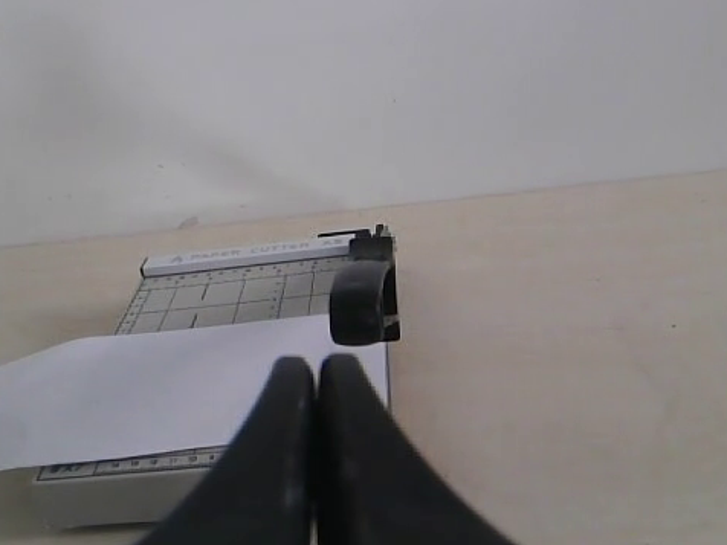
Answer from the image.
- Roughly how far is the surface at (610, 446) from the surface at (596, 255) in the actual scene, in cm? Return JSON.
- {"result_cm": 19.7}
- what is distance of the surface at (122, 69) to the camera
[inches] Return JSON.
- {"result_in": 25.1}
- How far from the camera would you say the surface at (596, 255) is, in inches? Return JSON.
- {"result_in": 22.5}
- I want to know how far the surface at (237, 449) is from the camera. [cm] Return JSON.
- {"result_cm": 8.9}
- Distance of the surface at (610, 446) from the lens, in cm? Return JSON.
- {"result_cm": 40.8}
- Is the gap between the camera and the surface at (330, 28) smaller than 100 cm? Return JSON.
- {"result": true}
